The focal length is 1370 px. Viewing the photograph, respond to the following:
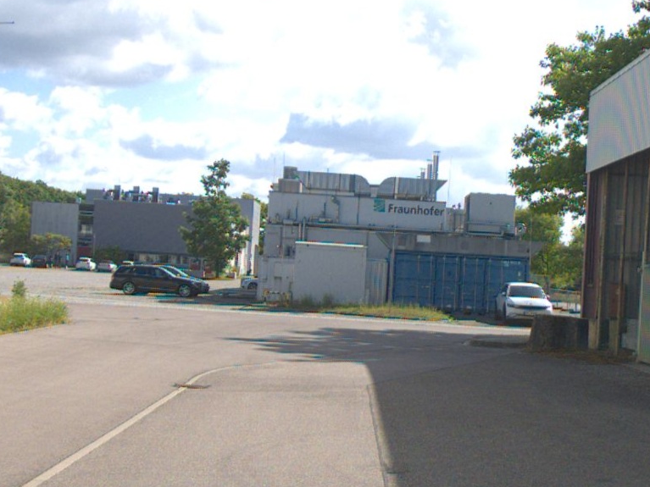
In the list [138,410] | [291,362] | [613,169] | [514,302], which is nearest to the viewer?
[138,410]

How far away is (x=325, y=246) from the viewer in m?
59.2

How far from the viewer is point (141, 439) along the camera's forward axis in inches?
502

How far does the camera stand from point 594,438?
536 inches

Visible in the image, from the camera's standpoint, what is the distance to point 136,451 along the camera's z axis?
38.8 feet

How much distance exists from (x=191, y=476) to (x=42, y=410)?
482 centimetres

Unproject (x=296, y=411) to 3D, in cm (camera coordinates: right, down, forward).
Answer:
(-33, 183, 1570)

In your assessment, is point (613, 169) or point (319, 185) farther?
point (319, 185)

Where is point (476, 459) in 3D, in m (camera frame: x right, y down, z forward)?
(1.30, 1.76, 11.63)

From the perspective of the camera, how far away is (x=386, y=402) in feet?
55.0

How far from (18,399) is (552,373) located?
33.0 ft

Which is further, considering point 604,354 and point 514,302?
point 514,302

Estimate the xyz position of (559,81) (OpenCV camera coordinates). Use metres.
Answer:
(6.58, -4.31, 38.21)

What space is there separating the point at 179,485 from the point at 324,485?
1.07 metres

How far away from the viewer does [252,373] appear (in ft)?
69.7

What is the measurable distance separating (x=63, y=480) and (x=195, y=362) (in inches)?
519

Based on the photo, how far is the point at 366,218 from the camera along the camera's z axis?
66.2 m

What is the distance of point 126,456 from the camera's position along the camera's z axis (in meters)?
11.6

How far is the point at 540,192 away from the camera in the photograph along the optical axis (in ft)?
141

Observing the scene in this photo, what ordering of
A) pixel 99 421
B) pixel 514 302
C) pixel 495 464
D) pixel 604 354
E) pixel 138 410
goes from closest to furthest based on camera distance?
pixel 495 464 → pixel 99 421 → pixel 138 410 → pixel 604 354 → pixel 514 302

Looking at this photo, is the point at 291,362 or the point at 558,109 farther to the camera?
the point at 558,109

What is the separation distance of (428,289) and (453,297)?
3.79 ft

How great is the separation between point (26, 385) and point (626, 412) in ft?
24.3
